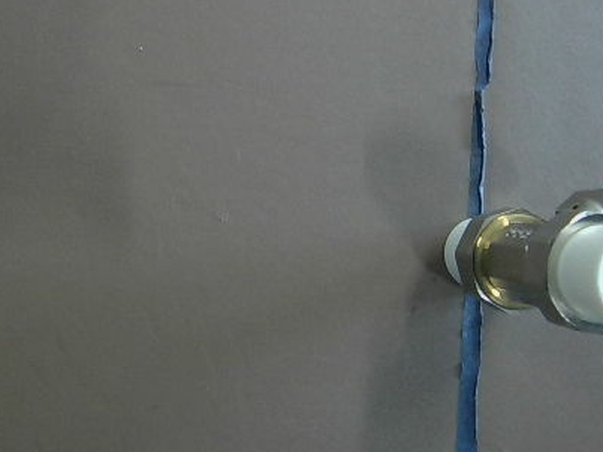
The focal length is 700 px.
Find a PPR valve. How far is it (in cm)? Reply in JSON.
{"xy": [600, 271], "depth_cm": 21.3}
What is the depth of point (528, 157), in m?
0.32
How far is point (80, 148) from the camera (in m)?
0.29
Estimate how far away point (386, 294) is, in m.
0.30
